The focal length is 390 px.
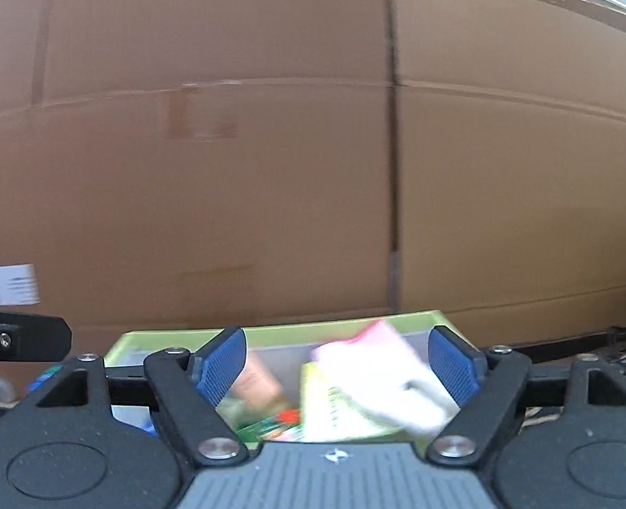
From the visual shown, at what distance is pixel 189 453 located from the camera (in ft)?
0.18

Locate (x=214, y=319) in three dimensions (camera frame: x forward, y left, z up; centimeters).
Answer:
(36.3, 9.2, -6.1)

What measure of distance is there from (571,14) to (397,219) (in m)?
0.35

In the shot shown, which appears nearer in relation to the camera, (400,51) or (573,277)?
(400,51)

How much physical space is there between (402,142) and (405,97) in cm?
4.4

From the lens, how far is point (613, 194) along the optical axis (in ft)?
1.31

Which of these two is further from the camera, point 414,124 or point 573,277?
point 573,277

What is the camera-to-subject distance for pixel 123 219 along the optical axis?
335 mm

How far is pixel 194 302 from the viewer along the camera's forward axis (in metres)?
0.36

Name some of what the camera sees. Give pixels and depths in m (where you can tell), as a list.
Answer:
- green box (170, 338)
- yellow-green packet (331, 414)
- tall brown cardboard carton (341, 140): 0.349 m
- cloth (384, 376)

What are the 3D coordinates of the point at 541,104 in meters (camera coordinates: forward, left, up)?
(0.366, -0.251, 0.164)

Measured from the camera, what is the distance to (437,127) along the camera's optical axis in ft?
1.17

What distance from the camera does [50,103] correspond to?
0.30 meters

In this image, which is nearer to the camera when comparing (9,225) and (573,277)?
(9,225)

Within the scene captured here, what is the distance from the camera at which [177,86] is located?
32.0cm

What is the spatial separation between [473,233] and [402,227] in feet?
0.26

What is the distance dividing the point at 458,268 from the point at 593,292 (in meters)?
0.22

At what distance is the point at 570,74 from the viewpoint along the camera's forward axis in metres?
0.36
